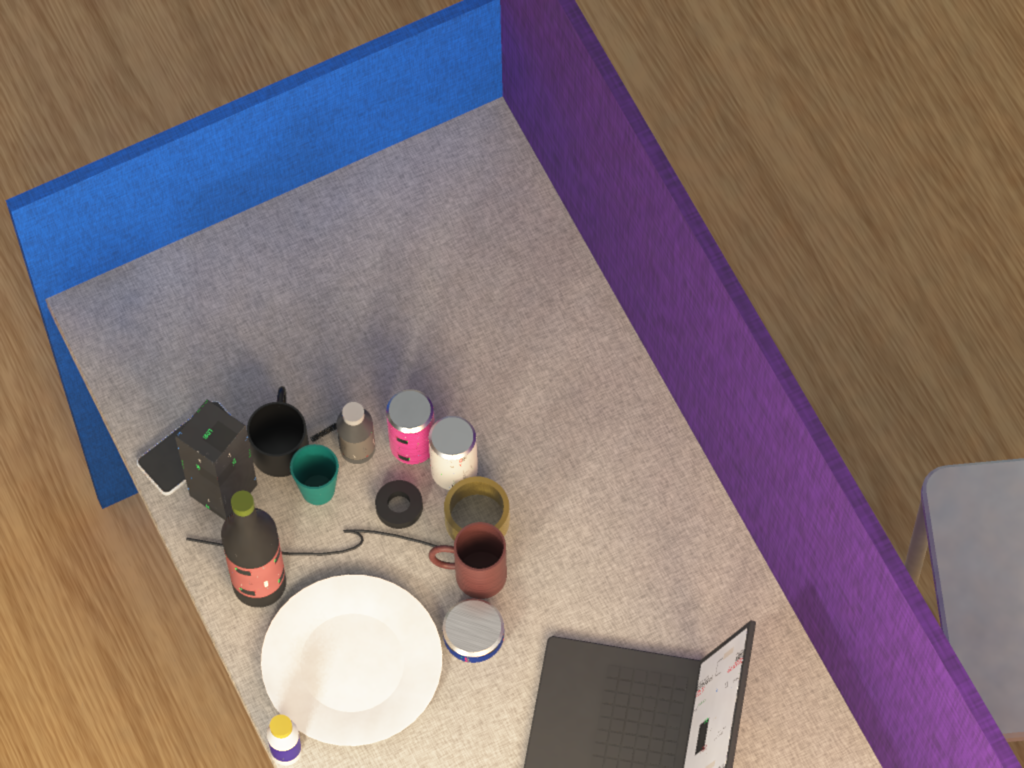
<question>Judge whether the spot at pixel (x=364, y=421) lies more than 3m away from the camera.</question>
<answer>Yes.</answer>
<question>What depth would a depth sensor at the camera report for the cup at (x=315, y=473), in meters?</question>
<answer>5.04m.</answer>
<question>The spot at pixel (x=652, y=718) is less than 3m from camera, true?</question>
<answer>No.</answer>
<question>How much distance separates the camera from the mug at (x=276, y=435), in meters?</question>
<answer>5.07m.</answer>
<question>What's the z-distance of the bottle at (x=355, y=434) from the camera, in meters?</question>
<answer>4.97m.</answer>
